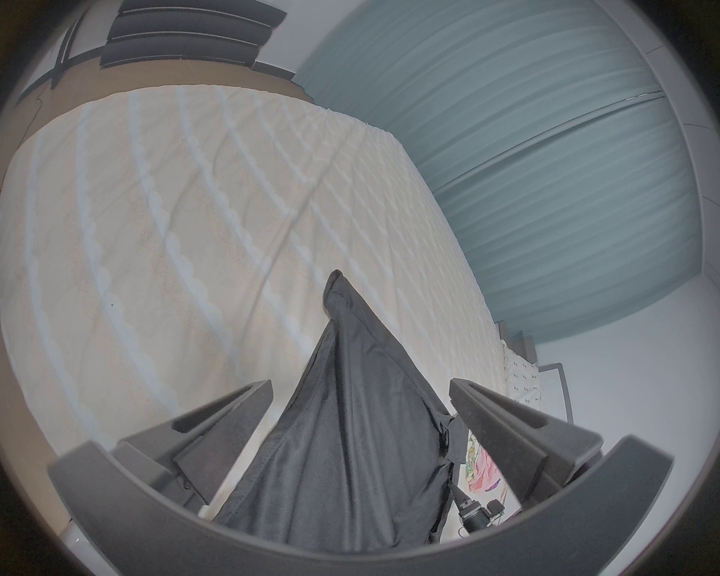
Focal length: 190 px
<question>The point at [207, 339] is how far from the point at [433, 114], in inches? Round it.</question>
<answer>About 64 inches</answer>
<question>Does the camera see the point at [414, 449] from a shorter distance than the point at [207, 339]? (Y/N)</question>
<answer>N</answer>
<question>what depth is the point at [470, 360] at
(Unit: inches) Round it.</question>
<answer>About 24 inches</answer>
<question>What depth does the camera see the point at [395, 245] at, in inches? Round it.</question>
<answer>About 18 inches</answer>
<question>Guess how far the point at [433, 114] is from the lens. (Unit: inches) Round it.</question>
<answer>About 39 inches</answer>
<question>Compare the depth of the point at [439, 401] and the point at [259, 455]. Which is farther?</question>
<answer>The point at [439, 401]</answer>
